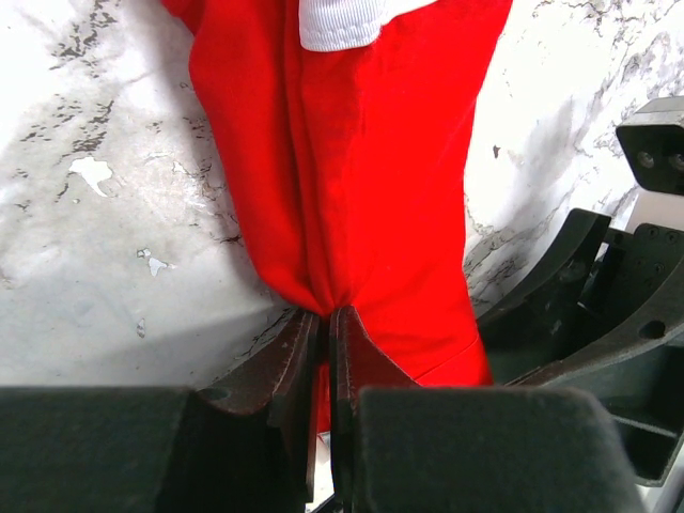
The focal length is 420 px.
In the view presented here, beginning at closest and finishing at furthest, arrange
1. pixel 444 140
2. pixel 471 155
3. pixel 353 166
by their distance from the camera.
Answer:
pixel 353 166
pixel 444 140
pixel 471 155

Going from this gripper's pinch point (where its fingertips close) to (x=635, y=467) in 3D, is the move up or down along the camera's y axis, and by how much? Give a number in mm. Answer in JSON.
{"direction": "down", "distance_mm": 68}

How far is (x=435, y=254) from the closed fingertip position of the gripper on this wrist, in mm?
51

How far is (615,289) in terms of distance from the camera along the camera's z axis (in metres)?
0.21

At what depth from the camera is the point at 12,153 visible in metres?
0.08

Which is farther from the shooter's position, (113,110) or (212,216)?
(212,216)

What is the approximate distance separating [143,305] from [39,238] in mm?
30

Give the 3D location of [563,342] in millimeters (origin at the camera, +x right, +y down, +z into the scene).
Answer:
(119, 44, 227)

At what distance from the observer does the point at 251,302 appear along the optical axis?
13.5 cm

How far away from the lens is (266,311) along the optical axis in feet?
0.46

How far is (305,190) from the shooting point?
0.374 feet

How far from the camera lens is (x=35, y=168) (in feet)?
0.29

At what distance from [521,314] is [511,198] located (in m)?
0.06

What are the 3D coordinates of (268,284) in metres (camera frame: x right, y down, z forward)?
(-0.023, 0.007, 0.128)

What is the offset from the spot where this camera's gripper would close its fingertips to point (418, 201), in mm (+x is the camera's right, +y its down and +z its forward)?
(33, -40, 1)

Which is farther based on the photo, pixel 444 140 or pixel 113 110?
pixel 444 140

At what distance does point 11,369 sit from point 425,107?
5.26 inches

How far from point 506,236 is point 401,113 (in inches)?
5.26

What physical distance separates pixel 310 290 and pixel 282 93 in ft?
0.19

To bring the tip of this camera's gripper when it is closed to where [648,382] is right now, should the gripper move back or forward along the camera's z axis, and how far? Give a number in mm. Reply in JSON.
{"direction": "forward", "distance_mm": 24}

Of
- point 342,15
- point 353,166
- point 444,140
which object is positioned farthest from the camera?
point 444,140

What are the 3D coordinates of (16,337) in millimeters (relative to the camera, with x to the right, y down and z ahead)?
(-75, 17, 95)

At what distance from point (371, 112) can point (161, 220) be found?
0.07m

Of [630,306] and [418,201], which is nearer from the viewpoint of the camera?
[418,201]

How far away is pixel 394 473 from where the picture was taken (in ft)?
0.10

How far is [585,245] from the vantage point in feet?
0.71

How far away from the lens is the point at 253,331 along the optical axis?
0.14m
